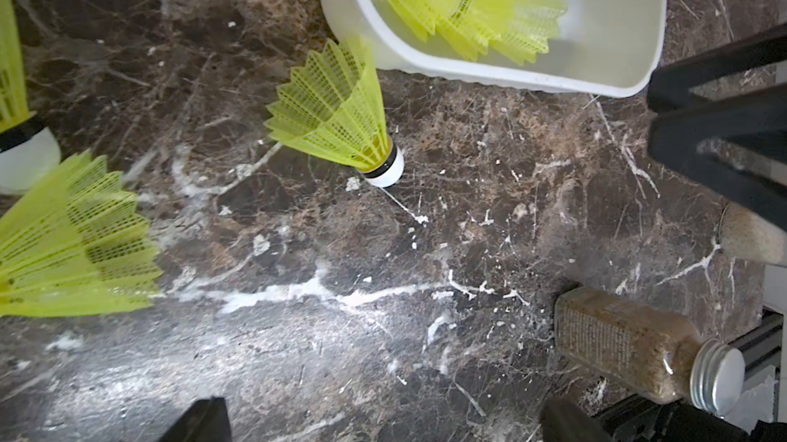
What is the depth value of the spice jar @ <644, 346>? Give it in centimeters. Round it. 29 centimeters
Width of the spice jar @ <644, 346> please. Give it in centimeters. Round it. 6 centimeters
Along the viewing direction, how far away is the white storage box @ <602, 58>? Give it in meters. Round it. 0.32 meters
